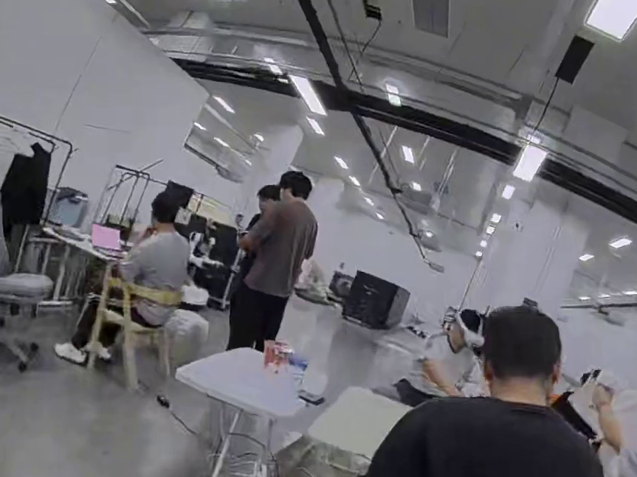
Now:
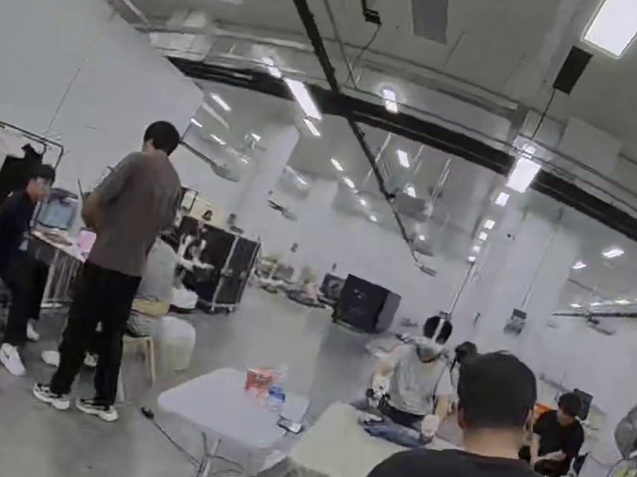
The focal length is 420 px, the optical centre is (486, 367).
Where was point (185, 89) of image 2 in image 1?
[189, 89]
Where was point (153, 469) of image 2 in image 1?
[170, 456]
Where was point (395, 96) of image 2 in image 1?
[398, 89]
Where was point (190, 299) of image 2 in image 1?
[201, 296]
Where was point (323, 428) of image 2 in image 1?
[342, 408]
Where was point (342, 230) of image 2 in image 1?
[348, 228]
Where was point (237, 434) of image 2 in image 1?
[256, 404]
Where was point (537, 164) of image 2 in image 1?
[543, 152]
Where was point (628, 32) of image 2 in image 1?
[629, 16]
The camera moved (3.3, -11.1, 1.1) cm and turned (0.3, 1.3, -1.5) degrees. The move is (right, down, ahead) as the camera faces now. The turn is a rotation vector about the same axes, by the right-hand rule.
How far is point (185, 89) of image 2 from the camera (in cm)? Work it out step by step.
In image 1: (189, 89)
Lens distortion: too large to triangulate
Depth ~ 397.7 cm
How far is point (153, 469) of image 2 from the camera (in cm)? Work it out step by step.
In image 1: (170, 456)
Lens distortion: too large to triangulate
Depth ~ 171.1 cm
